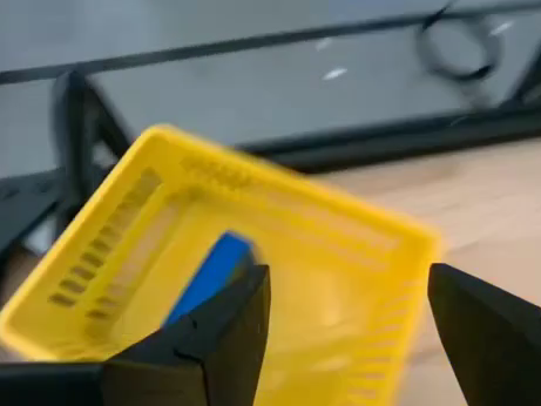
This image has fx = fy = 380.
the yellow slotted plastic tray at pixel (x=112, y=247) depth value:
8.0 in
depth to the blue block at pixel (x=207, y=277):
7.4 in
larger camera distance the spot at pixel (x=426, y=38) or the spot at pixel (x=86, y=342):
the spot at pixel (x=426, y=38)
